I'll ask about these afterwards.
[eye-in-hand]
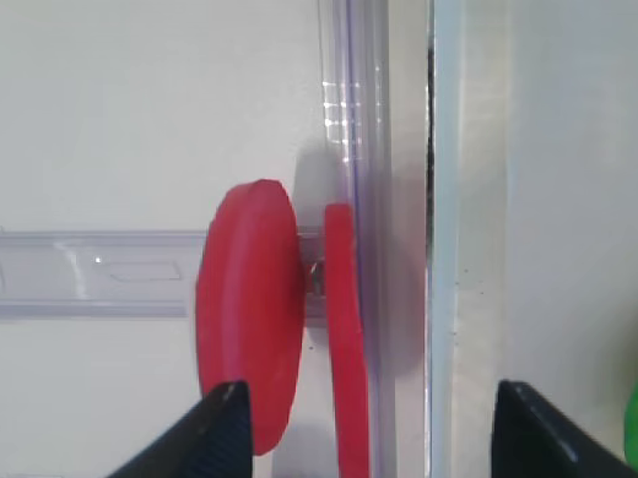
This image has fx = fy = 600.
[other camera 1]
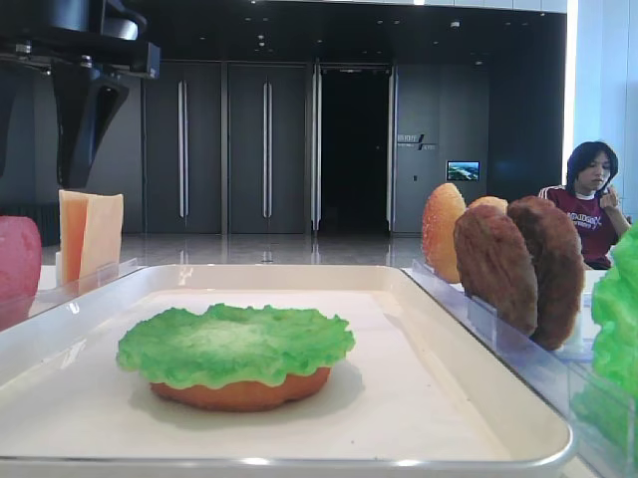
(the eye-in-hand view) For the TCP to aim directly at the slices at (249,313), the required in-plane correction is 31 mm to the left and 3 mm up.
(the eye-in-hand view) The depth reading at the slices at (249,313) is 154 mm.
